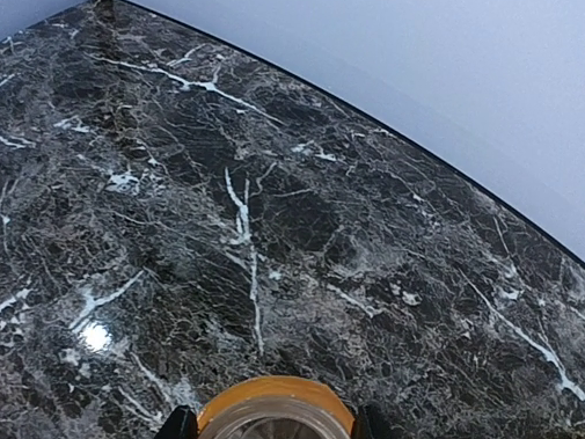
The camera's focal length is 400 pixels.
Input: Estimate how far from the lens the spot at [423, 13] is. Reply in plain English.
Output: Measured from the camera, the spot at [423, 13] is 0.348 m away.
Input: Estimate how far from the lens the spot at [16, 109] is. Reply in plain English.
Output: Measured from the camera, the spot at [16, 109] is 0.363 m away.
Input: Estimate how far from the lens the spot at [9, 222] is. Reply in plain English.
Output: Measured from the camera, the spot at [9, 222] is 0.280 m away.
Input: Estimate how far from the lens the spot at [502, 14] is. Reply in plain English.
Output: Measured from the camera, the spot at [502, 14] is 0.302 m away.
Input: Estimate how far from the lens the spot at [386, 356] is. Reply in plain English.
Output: Measured from the camera, the spot at [386, 356] is 0.270 m away.
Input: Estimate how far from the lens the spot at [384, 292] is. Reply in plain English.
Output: Measured from the camera, the spot at [384, 292] is 0.302 m away.
